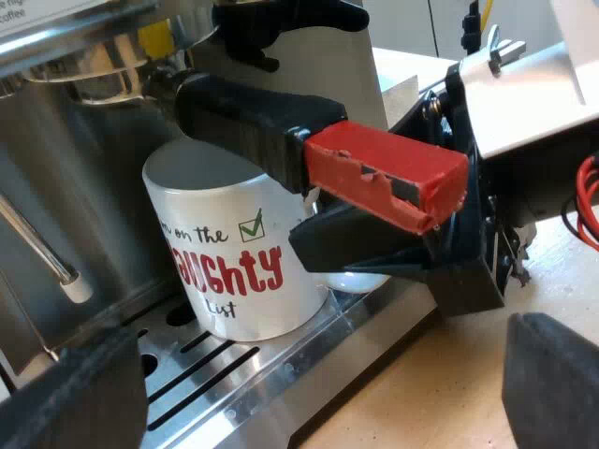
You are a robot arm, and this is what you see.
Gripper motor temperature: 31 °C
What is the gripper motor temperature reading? 31 °C
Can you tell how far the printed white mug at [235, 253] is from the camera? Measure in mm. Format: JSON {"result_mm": 277}
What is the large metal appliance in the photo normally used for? It is normally used for making coffee.
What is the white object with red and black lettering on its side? It is a white mug with printed lettering.
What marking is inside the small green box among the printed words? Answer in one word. Checkmark
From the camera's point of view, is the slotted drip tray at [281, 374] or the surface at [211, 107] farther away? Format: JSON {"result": "slotted drip tray at [281, 374]"}
